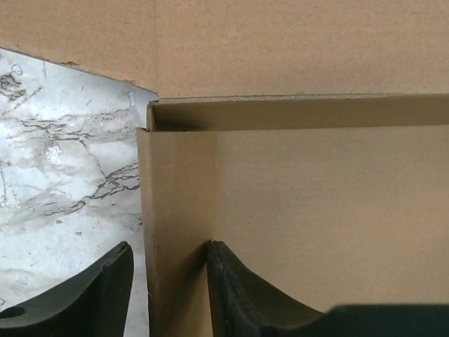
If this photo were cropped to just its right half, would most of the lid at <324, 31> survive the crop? yes
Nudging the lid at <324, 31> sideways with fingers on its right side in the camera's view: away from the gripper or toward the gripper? toward the gripper
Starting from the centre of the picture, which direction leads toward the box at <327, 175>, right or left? right
